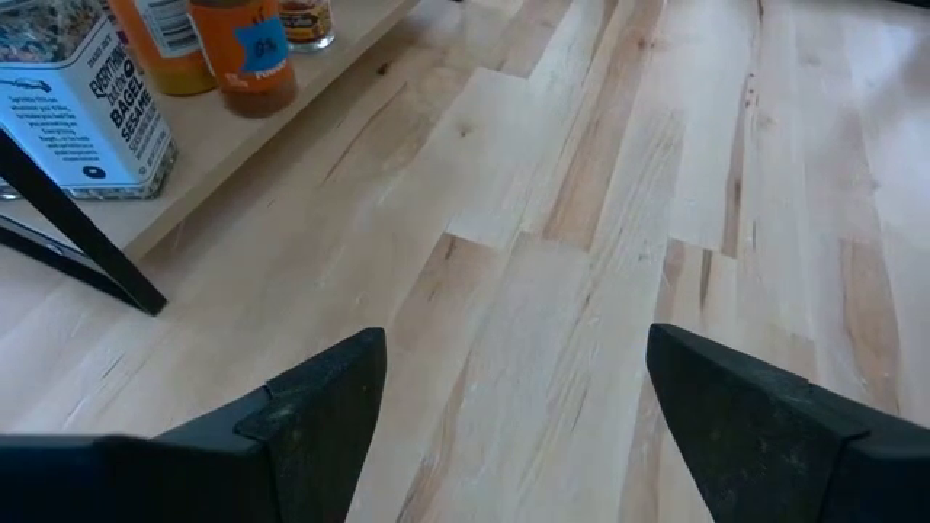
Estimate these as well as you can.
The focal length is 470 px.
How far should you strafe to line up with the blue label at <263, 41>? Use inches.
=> left 4.8 inches
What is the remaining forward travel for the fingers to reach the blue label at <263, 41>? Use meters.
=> 0.183 meters
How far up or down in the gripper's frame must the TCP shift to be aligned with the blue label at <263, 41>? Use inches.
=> up 3.3 inches
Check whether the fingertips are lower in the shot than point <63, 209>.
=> yes
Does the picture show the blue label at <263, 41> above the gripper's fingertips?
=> yes
